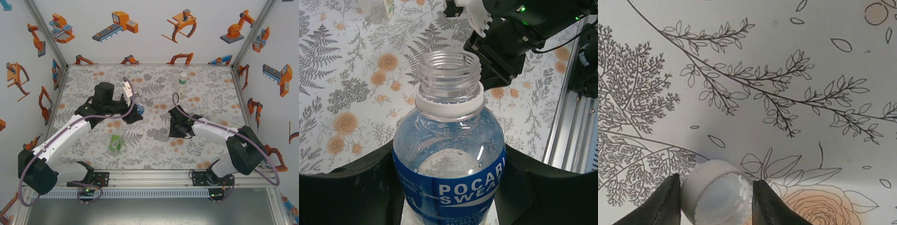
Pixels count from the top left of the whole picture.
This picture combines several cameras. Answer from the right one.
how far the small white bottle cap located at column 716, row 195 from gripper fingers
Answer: 0.8cm
